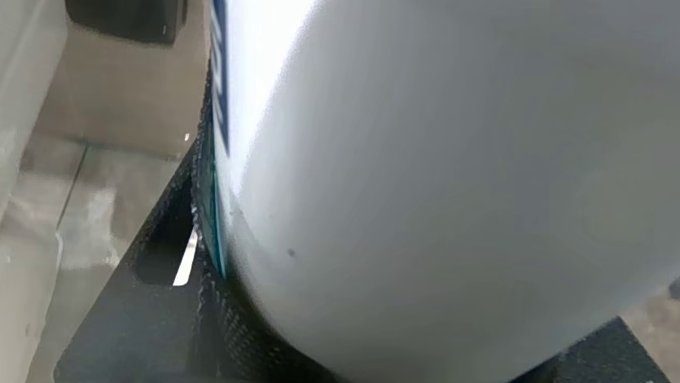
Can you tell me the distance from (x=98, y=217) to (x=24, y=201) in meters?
0.104

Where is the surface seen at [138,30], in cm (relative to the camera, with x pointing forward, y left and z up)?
(46.9, 19.0, 15.1)

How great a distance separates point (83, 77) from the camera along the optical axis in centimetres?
62.6

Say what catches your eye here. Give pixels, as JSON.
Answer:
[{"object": "bottle", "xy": [460, 153]}]

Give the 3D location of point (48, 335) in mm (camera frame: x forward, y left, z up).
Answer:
(629, 363, -179)

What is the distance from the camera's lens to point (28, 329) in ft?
1.937

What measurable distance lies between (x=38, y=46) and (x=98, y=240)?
0.419m

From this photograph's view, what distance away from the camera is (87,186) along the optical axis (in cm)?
73.4

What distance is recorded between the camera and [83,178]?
73.7 cm

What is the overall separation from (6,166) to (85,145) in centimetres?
48.3

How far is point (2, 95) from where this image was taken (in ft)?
0.964

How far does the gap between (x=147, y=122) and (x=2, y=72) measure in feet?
1.401

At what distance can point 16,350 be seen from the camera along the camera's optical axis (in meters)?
0.568

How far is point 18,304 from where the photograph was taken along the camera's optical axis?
558 millimetres

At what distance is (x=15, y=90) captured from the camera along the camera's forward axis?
12.22 inches
